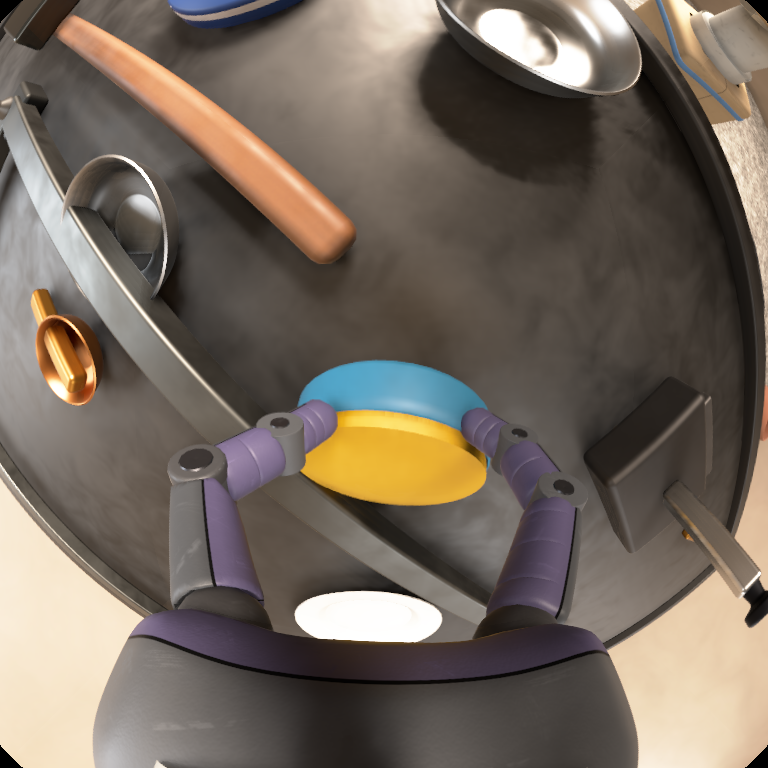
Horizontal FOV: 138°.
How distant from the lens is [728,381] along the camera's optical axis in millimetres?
212

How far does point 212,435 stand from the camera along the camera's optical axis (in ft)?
0.572

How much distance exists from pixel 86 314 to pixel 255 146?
0.668 ft

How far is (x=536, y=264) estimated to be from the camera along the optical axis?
0.583 feet

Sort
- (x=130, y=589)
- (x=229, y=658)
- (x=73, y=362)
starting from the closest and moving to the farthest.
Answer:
(x=229, y=658)
(x=73, y=362)
(x=130, y=589)

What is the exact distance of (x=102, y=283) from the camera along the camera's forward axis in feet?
0.443

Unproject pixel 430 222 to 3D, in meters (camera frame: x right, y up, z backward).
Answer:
(0.027, 0.095, -0.169)

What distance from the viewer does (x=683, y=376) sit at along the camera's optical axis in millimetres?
209

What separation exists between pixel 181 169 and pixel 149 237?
52mm

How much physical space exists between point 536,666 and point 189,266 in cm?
24.0

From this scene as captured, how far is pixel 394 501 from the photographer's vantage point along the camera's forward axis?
19.7 centimetres

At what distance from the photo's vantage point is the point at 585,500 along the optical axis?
77 mm

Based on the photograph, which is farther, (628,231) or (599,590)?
(599,590)

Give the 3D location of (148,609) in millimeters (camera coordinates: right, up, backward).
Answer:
(-368, -353, -309)

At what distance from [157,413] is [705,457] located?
499 millimetres

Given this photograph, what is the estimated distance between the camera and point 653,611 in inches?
18.13

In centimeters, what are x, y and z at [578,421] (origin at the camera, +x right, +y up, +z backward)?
(15.7, -3.0, -22.2)

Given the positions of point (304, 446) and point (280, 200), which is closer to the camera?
point (304, 446)

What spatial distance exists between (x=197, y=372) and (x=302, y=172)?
133 mm

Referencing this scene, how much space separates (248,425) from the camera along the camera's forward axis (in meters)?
0.174

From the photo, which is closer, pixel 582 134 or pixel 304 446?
pixel 304 446

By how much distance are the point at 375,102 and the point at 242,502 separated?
320mm

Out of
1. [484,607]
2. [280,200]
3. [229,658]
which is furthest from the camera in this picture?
[484,607]
